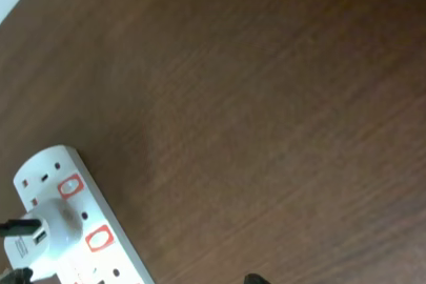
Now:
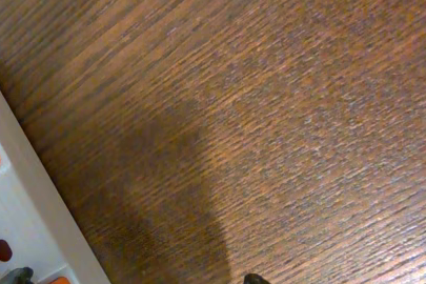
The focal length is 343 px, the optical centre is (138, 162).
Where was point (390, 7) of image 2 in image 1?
[212, 124]
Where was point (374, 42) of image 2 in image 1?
[209, 136]
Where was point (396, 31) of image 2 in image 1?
[215, 131]
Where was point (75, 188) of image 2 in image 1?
[111, 198]
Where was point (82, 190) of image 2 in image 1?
[114, 199]
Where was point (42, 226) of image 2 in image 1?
[98, 208]
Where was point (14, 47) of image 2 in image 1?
[89, 146]
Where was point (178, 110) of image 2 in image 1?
[147, 165]
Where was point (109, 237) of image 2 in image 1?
[125, 216]
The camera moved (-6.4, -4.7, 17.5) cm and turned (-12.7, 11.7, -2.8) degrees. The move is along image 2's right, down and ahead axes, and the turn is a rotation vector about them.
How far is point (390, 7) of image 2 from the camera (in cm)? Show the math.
Match in image 1: (212, 124)
Lens distortion: small
Without the rotation = (212, 124) rotated by (12.7, -11.7, 2.8) degrees = (146, 48)
Parallax in x = 146 - 390 = -244 px
Pixels from centre = 146 - 138 = 8 px
Depth = (focal length · move right - pixels from centre · move ahead) / parallax = (343 · (-6.4) - 8 · 17.5) / (-244) = (-2195.2 - 140) / (-244) = -2335.2 / (-244) = 9.6 cm
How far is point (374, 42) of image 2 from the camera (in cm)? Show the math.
Match in image 1: (209, 136)
Lens distortion: small
Without the rotation = (209, 136) rotated by (12.7, -11.7, 2.8) degrees = (142, 60)
Parallax in x = 142 - 374 = -232 px
Pixels from centre = 142 - 138 = 4 px
Depth = (focal length · move right - pixels from centre · move ahead) / parallax = (343 · (-6.4) - 4 · 17.5) / (-232) = (-2195.2 - 70) / (-232) = -2265.2 / (-232) = 9.8 cm
